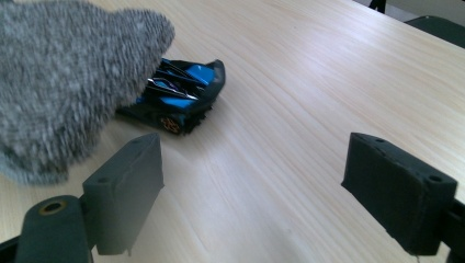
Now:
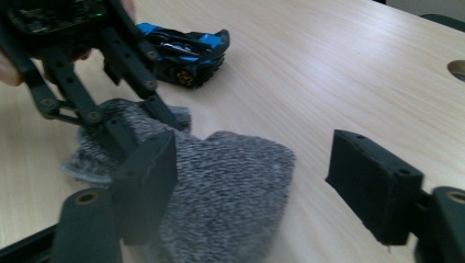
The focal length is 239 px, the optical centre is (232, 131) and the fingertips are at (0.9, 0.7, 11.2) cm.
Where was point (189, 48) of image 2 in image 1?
[175, 86]
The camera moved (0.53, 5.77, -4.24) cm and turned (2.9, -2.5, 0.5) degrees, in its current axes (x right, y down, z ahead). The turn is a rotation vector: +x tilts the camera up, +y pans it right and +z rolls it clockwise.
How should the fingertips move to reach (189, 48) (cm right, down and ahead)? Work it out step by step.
Same point in image 1: (175, 86)
Lens distortion: small
Corrected for the turn = (175, 86) rotated by (-2.9, 2.5, -0.5) degrees = (186, 99)
Disparity in y = 99 - 48 = 51 px
Pixels from centre = 99 - 131 = -32 px
Depth = (focal length * move down - pixels from centre * move ahead) / disparity = (239 * 5.77 - (-32) * (-4.24)) / 51 = (1379.03 - 135.68) / 51 = 1243.35 / 51 = 24.4 cm
Right of the camera = (x - centre x) * depth / focal length = (189 - 232) * 24.4 / 239 = -4.4 cm
Down from the camera = (y - centre y) * depth / focal length = (48 - 131) * 24.4 / 239 = -8.5 cm
From the fingertips = (right, down, depth) - fingertips = (-4.4, -8.5, 24.4) - (0.9, 0.7, 11.2) = (-5.3, -9.2, 13.2) cm
If I closed now, would that point be between the fingertips? no
